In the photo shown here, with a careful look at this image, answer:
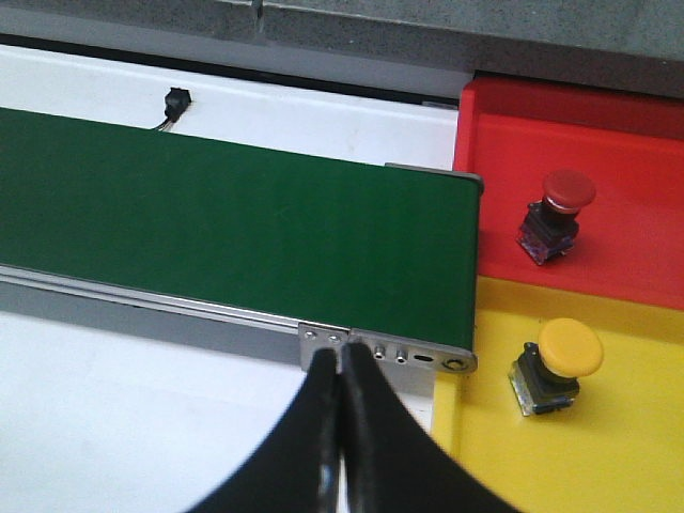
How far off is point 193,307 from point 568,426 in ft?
0.871

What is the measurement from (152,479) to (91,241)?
164 millimetres

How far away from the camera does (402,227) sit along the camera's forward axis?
0.381m

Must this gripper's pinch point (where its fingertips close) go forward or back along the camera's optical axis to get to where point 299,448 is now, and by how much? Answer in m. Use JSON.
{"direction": "back", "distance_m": 0.042}

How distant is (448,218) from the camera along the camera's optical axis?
386 millimetres

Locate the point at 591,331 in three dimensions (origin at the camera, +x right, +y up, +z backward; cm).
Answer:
(15.4, -5.4, -32.4)

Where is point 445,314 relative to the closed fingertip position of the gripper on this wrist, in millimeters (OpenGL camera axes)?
(65, -14, -222)

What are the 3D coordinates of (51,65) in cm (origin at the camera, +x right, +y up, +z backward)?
(-32.6, 20.3, -60.3)

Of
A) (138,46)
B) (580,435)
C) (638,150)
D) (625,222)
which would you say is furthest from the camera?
(138,46)

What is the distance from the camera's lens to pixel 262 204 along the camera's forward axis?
1.285 ft

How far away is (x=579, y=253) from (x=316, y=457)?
0.433 m

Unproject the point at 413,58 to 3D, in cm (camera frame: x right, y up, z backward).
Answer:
(7.3, 18.3, -52.1)

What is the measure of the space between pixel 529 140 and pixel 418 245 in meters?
0.242

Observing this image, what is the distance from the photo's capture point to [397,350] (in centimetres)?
32.9

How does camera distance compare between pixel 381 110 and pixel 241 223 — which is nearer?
pixel 241 223

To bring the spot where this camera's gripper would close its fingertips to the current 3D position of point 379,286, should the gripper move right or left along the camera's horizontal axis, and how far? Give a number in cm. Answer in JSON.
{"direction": "right", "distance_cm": 2.4}

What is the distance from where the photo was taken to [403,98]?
1.899 feet

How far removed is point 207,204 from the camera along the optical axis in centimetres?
39.1

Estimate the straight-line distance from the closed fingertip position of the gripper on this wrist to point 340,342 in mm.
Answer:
224

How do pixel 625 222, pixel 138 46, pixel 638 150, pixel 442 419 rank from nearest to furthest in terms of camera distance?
pixel 442 419 < pixel 625 222 < pixel 638 150 < pixel 138 46

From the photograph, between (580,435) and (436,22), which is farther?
(436,22)

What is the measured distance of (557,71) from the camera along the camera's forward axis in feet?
1.643

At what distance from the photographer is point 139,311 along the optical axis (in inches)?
16.36

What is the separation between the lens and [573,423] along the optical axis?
0.365 m

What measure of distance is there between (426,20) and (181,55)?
0.275 meters

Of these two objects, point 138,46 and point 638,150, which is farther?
point 138,46

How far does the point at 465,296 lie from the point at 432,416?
0.080m
